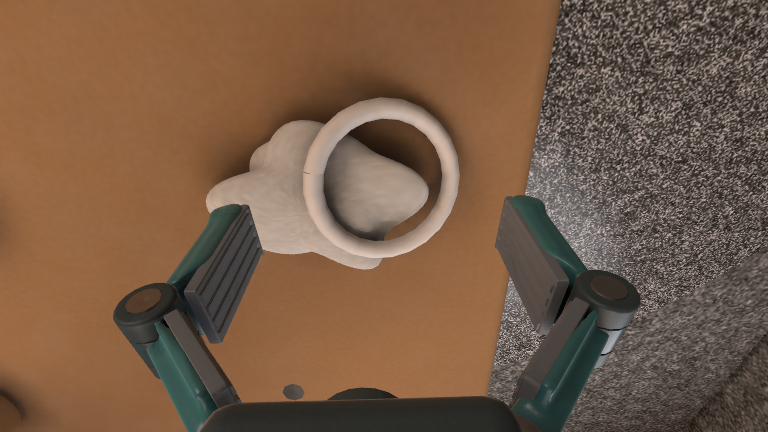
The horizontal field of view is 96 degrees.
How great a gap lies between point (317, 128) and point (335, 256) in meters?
0.087

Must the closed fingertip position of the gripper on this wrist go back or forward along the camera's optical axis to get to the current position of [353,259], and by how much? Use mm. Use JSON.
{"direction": "forward", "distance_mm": 103}

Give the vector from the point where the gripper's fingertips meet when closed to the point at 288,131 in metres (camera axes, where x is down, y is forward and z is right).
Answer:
(-0.054, 0.068, -0.054)

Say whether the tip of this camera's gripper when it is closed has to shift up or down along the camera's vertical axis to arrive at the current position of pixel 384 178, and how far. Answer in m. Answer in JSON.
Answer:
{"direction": "up", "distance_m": 0.027}

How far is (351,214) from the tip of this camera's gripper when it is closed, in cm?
8.3

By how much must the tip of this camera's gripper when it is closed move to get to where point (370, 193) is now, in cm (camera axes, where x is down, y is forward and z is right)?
(-1.8, 7.8, -0.6)

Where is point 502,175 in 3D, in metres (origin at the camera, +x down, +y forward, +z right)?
(-0.028, 0.240, 0.083)

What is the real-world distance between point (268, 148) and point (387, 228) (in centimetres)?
9.2

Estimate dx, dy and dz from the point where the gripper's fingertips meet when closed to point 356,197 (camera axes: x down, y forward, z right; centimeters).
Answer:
(-1.5, 7.8, -1.5)

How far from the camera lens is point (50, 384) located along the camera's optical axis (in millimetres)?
379

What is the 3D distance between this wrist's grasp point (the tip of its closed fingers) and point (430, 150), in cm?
11.0

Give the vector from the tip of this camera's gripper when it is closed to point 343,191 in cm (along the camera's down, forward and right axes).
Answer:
(-1.9, 7.7, -2.3)

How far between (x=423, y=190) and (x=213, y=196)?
5.26 inches

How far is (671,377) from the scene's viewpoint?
1.755m

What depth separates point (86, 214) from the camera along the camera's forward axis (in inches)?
10.07

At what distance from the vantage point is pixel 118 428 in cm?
43.4

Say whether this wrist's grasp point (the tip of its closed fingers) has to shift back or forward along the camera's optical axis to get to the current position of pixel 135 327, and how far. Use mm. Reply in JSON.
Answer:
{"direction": "back", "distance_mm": 51}

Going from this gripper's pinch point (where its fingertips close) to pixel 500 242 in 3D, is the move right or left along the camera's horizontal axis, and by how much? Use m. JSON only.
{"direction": "right", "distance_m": 0.048}

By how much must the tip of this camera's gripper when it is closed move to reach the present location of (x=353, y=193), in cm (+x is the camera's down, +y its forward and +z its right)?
(-1.8, 7.7, -1.6)

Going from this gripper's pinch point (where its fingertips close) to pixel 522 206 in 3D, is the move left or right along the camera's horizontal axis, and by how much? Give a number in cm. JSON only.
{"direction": "right", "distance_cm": 5.1}
